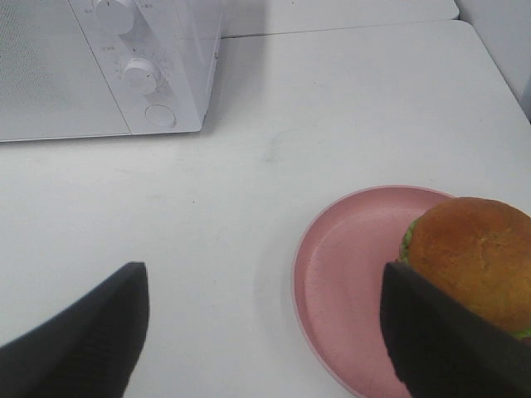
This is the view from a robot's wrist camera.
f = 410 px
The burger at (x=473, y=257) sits 22.4 centimetres from the gripper's fingertips.
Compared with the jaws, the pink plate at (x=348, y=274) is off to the right.
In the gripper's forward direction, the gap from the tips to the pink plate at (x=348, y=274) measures 23.2 centimetres.
